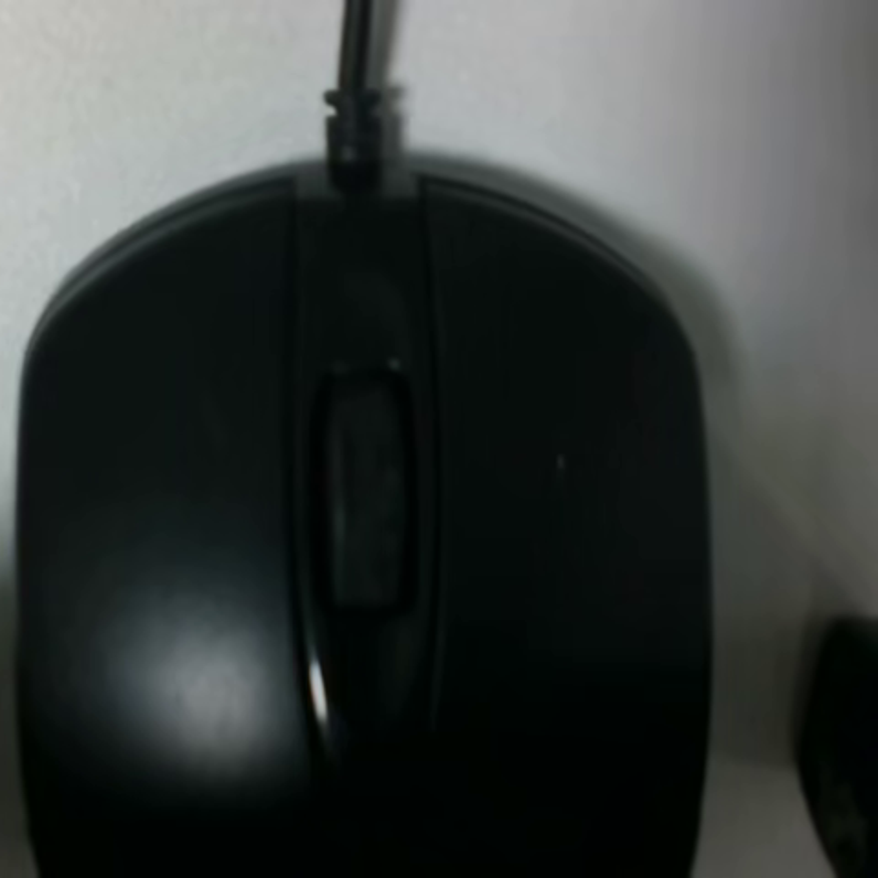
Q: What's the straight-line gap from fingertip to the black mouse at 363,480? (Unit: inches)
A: 1.6in
